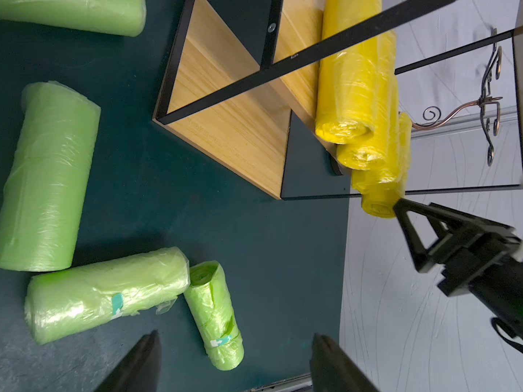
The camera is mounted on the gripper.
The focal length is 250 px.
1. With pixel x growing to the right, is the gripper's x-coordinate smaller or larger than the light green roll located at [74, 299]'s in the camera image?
larger
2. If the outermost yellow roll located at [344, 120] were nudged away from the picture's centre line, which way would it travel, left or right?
right
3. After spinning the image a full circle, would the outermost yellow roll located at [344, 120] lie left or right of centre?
right
